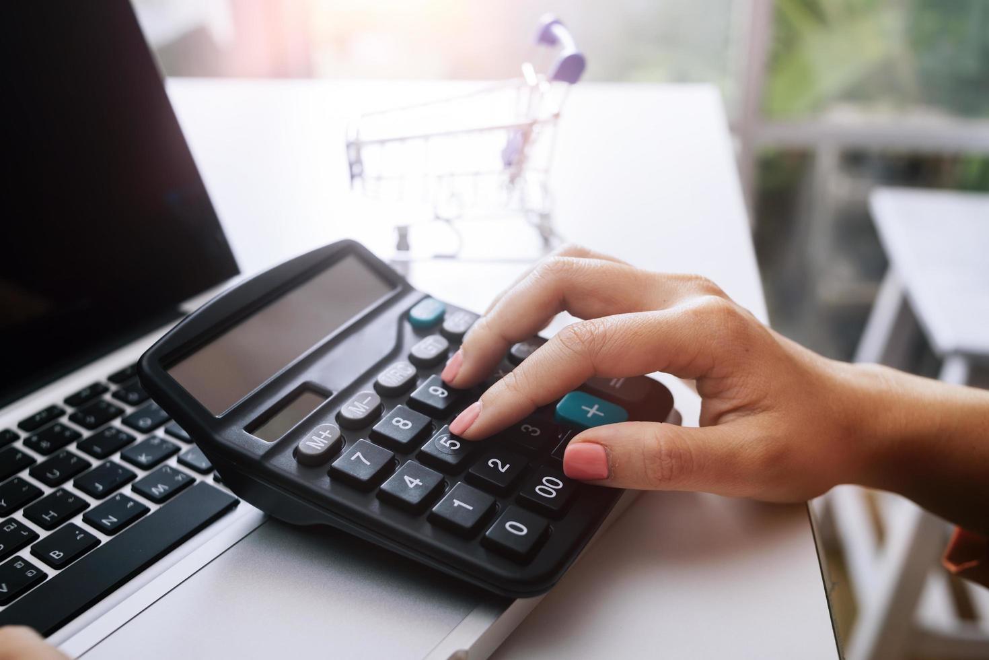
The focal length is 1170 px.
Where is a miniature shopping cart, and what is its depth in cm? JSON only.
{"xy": [471, 151], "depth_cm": 47.1}
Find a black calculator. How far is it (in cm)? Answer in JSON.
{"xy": [384, 419], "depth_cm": 33.1}
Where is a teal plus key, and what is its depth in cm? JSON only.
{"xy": [587, 411], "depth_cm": 34.1}
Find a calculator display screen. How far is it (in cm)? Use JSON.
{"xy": [277, 333], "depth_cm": 35.5}
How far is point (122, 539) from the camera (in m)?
0.317
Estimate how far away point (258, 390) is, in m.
0.336
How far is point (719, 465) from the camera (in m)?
0.331
